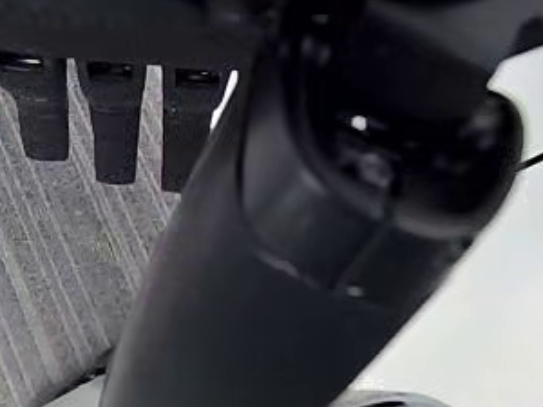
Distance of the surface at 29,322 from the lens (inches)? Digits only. 27
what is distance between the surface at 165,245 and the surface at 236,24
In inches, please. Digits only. 1
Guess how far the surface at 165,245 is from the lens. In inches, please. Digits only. 3
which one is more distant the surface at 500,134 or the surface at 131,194 surface at 131,194
